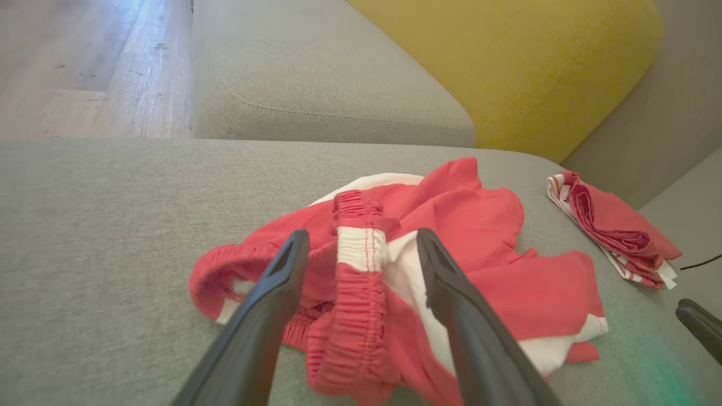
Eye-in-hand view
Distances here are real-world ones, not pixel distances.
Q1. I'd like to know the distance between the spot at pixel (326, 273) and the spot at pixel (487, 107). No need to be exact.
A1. 66 centimeters.

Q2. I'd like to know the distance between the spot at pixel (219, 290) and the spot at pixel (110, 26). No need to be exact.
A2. 156 centimeters.

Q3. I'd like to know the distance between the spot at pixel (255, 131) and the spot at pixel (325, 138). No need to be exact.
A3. 11 centimeters.

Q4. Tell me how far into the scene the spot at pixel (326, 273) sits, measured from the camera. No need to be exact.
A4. 13 centimeters.

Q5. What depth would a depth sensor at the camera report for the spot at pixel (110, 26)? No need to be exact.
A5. 106 centimeters.

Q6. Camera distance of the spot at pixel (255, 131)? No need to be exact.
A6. 40 centimeters.

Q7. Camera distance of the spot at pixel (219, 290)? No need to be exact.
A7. 13 centimeters.

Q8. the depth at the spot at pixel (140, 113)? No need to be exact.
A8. 78 centimeters.

